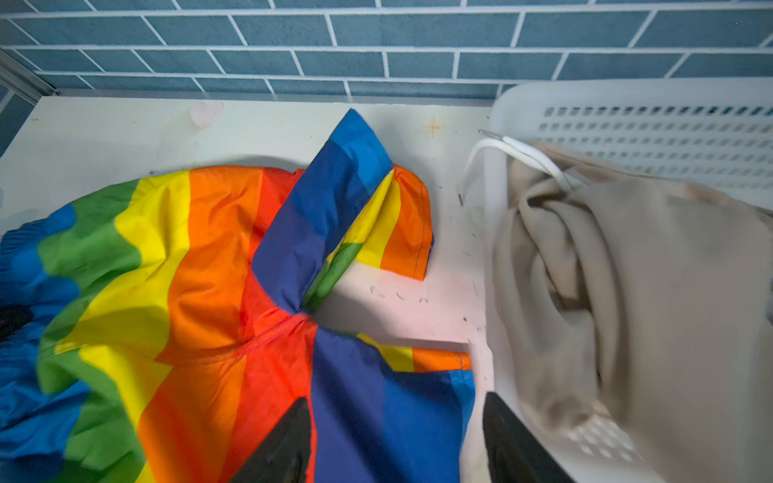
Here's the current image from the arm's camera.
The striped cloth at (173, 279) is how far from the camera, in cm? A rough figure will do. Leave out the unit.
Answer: 28
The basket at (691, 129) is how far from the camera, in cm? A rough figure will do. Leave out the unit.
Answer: 25
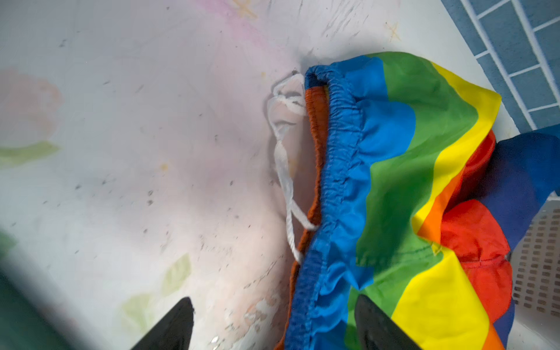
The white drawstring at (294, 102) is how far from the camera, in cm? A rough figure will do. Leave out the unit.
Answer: 19
